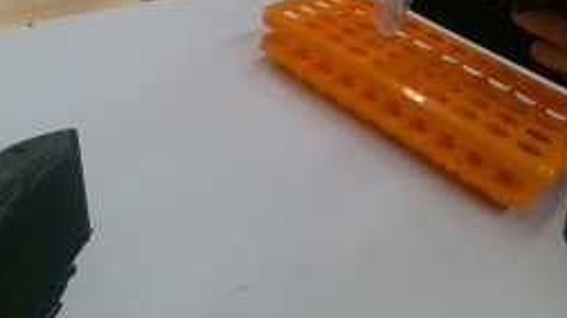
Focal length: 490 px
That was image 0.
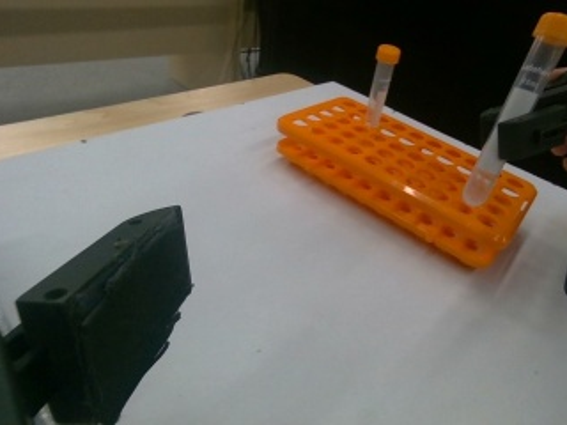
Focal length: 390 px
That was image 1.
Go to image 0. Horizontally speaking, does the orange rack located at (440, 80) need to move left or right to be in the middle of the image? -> left
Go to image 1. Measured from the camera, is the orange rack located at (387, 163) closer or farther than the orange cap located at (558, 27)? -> farther
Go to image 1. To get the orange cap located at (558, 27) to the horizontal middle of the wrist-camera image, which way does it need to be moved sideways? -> left
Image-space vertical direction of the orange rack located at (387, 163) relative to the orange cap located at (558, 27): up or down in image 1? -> down
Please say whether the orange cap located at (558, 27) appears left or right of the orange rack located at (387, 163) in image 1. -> right
